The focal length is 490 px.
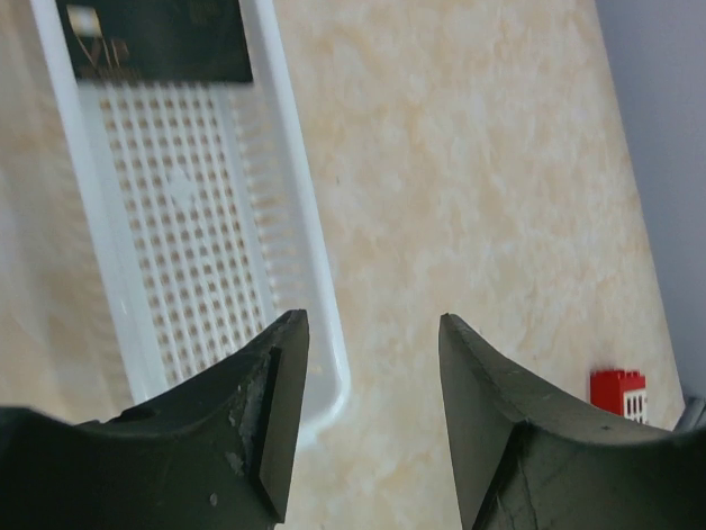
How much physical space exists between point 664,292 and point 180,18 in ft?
2.24

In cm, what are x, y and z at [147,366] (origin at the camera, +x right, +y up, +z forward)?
(-9.9, -4.9, 23.8)

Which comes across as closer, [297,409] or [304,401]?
[297,409]

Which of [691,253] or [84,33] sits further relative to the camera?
[691,253]

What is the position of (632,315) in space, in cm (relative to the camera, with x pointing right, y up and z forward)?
(34.4, -6.2, 58.2)

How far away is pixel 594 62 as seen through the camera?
563 mm

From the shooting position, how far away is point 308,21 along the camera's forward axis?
1.025ft

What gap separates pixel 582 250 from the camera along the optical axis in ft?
1.70

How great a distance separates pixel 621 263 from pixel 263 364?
584 millimetres

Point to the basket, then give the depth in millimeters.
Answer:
[329, 332], 259 millimeters

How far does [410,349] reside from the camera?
13.81 inches

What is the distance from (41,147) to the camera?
0.22m

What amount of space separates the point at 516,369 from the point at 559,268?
424mm

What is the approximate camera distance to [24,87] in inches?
8.52

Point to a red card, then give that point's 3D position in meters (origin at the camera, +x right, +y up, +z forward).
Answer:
(619, 392), at (0.274, -0.130, 0.486)

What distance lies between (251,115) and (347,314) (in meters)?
0.14

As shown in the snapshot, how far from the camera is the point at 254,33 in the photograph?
0.818 ft

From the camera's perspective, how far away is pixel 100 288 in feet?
0.76

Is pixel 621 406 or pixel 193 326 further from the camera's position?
pixel 621 406

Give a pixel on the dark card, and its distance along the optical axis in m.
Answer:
(155, 39), 0.233 m
